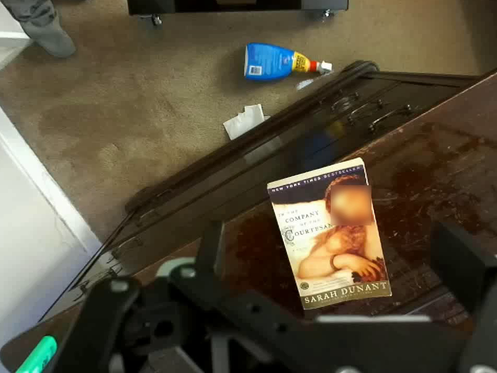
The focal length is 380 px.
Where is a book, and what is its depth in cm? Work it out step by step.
Location: (333, 279)
Edges: (286, 251), (377, 226)
Size in pixels = √((377 − 286)² + (251 − 226)²) = 94 px
Real size ≈ 13.8 cm
Distance = focal length × real size / size in pixels = 380 × 13.8 / 94 = 55.8 cm
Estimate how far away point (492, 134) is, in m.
0.548
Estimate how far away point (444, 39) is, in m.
1.219
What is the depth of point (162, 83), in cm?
126.1
